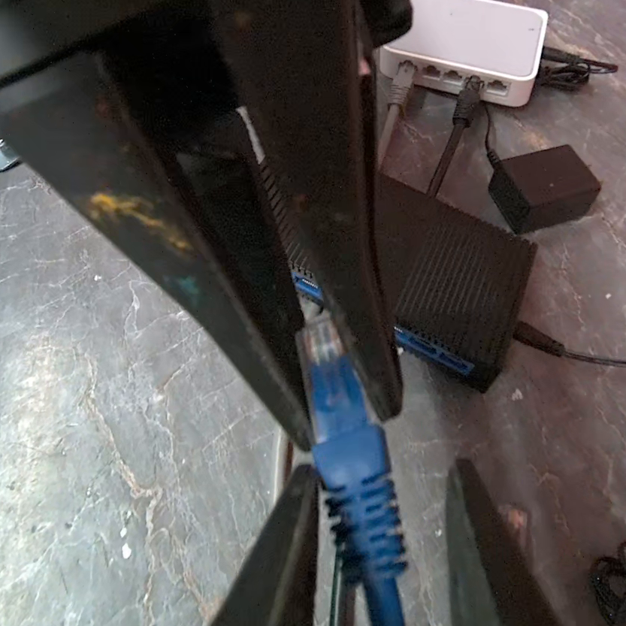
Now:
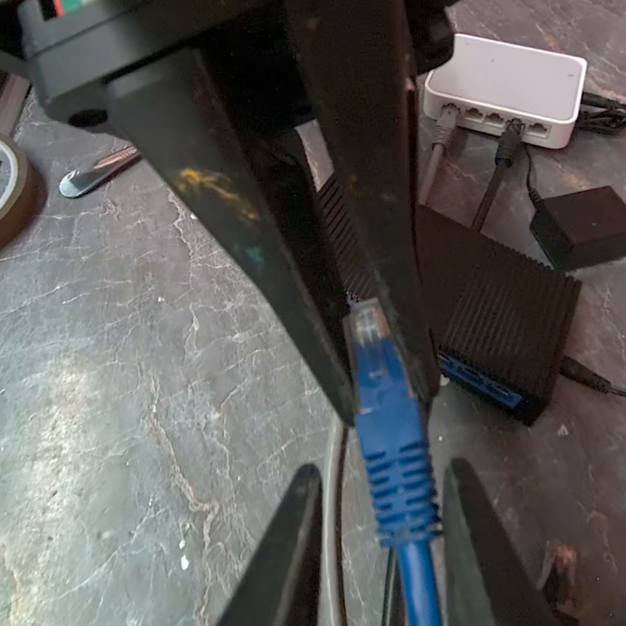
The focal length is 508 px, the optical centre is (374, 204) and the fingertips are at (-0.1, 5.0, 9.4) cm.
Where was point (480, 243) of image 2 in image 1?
[436, 209]
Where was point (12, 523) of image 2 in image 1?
out of view
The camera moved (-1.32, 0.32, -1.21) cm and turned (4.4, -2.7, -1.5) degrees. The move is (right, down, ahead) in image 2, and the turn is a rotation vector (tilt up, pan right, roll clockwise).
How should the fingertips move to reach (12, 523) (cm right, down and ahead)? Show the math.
Match in image 1: out of view, so can't triangulate
Depth by eye ≈ 19.2 cm
Right of the camera ≈ -13.7 cm
Down from the camera ≈ 11.3 cm
From the fingertips = (right, down, depth) - fingertips = (-13.7, 11.3, 19.2) - (-0.1, 5.0, 9.4) = (-13.6, 6.3, 9.8) cm
Between the fingers? no
